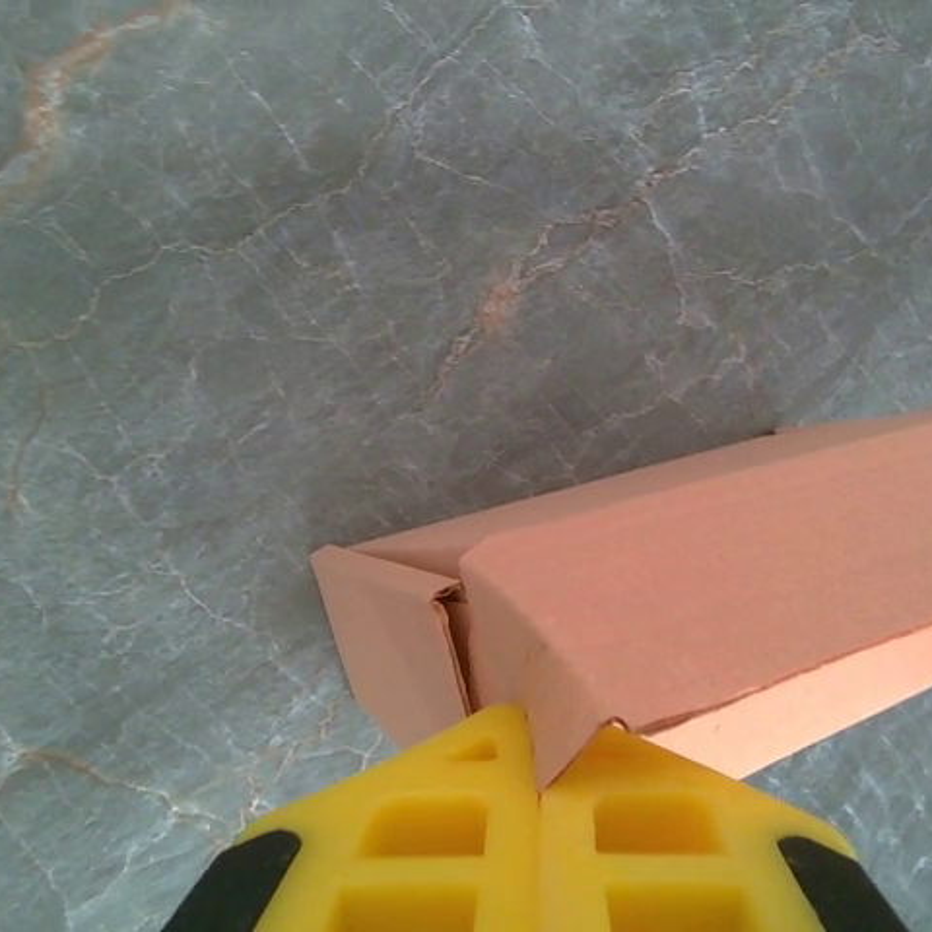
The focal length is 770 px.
Question: How big a vertical shift, in the gripper frame, aims the gripper at the box at (789, 564) (millimeters)? Roughly is fine. Use a full sentence.
Answer: In the gripper's own frame, the box at (789, 564)'s up/down displacement from the approach line is 8 mm up.

Question: Would the gripper have to move left or right to meet the box at (789, 564)? Use a full sentence.
Answer: With the gripper as reference, the box at (789, 564) sits to the right.

Question: How far ahead, along the approach direction, is the box at (789, 564) from the gripper fingers (millimeters)? Roughly is fine. Use a full sentence.
Answer: Counting only the direction the gripper points, the box at (789, 564) is ahead of the jaw tips by 30 mm.

